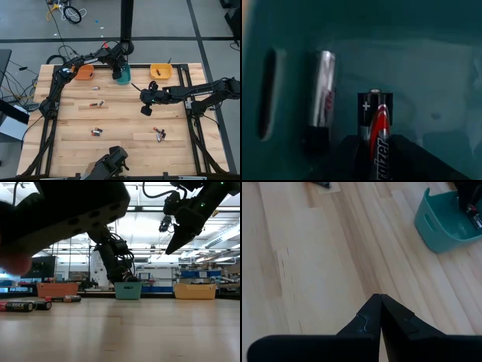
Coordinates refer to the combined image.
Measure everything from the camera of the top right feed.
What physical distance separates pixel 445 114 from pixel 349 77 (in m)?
0.046

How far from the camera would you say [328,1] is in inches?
4.07

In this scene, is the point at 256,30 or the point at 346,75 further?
the point at 346,75

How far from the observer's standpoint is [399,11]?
11.3 cm

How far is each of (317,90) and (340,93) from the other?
1.3 cm

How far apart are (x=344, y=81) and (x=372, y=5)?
35mm

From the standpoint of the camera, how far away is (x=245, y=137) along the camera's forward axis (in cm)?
7.2

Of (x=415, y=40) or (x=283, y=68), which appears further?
(x=415, y=40)

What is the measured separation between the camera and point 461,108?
0.117 m

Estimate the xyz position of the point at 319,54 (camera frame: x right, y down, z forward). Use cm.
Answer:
(-1.8, -1.5, 10.6)

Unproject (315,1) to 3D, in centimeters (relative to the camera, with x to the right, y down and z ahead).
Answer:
(-1.8, -3.5, 10.0)

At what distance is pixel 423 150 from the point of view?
8.7 centimetres

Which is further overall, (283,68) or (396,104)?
(396,104)

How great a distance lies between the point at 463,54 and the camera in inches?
4.68

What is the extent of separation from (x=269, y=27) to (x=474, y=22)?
0.088 metres

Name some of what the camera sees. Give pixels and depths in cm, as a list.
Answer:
- silver battery (322, 101): 10.4 cm
- black-and-red battery (378, 155): 9.5 cm

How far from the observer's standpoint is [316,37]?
0.362 feet

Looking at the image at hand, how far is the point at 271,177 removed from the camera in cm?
8.4
